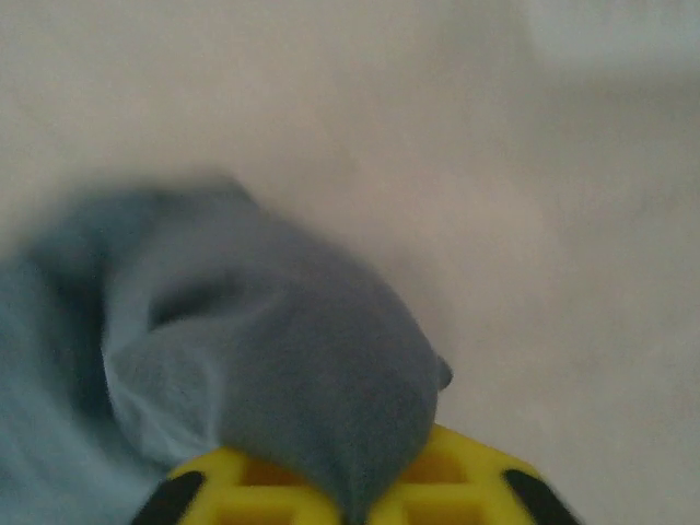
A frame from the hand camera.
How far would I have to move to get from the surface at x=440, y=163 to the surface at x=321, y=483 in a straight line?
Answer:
194 millimetres.
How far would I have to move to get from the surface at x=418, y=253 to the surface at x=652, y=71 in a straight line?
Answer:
150 millimetres.
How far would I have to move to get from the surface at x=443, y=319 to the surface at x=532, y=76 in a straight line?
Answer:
137 millimetres.
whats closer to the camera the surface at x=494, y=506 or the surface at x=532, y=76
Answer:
The surface at x=494, y=506.
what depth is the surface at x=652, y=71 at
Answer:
215 millimetres.
